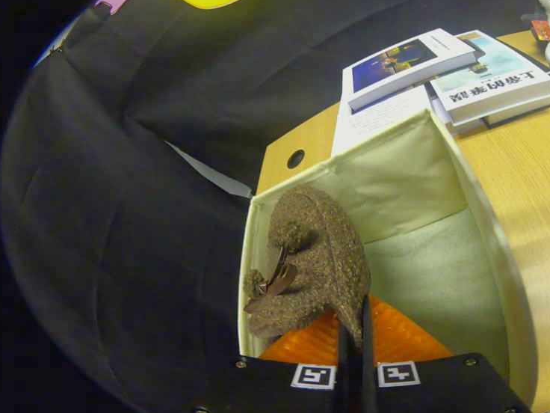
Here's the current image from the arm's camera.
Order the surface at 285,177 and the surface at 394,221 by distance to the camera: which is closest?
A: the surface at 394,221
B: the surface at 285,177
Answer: A
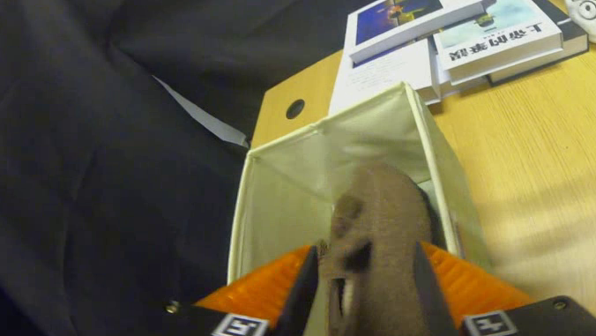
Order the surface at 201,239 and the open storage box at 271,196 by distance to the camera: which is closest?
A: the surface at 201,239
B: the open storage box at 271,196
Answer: B
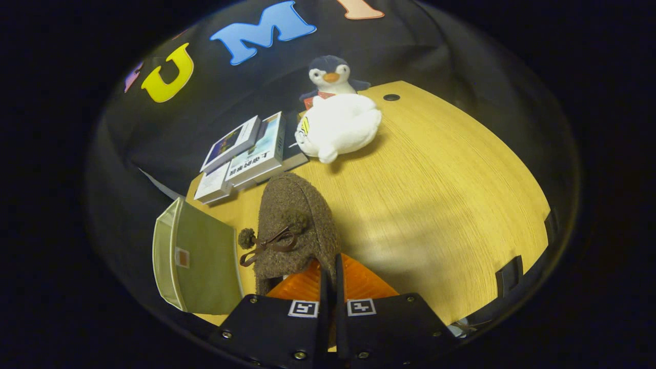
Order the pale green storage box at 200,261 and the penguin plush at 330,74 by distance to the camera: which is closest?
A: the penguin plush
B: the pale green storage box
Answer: B
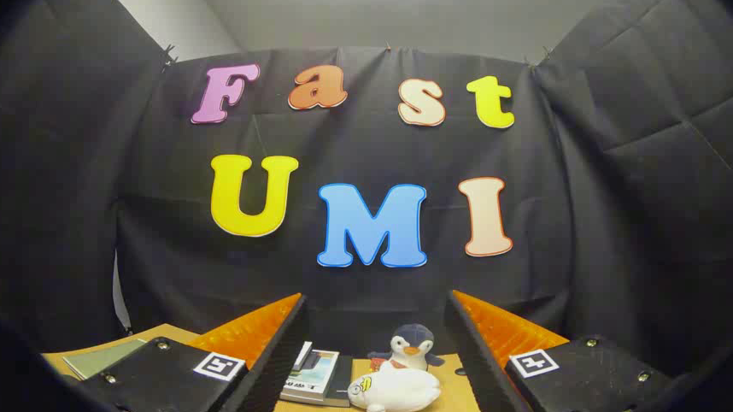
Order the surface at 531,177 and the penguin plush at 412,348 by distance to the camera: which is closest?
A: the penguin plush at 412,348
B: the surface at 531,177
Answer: A
